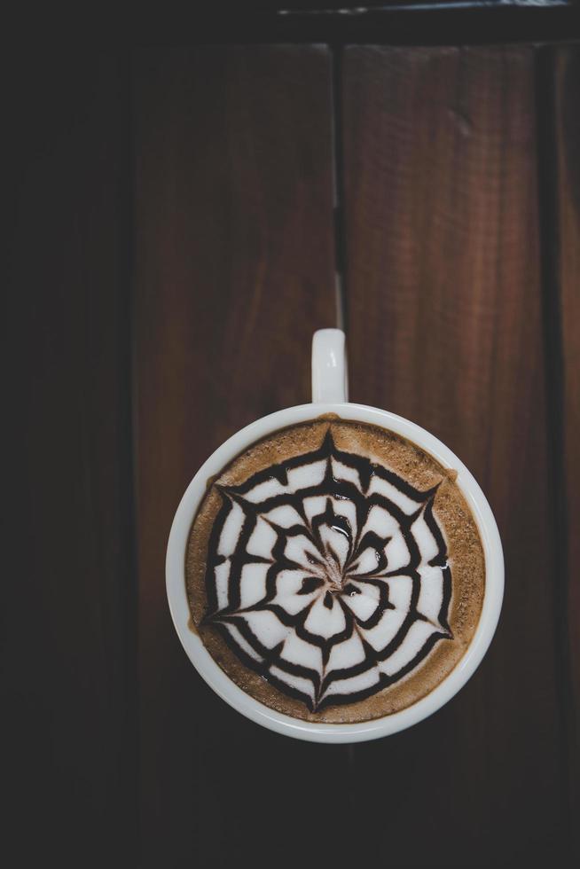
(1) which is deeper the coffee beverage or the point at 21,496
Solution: The point at 21,496
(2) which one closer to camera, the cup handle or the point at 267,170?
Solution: The cup handle
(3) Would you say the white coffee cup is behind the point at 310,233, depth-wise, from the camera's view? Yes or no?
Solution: No
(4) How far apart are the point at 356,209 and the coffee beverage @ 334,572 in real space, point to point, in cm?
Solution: 12.9 centimeters
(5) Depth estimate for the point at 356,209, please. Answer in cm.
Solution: 27.2 centimeters
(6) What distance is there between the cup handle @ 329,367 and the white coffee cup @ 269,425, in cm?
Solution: 2.5 centimeters
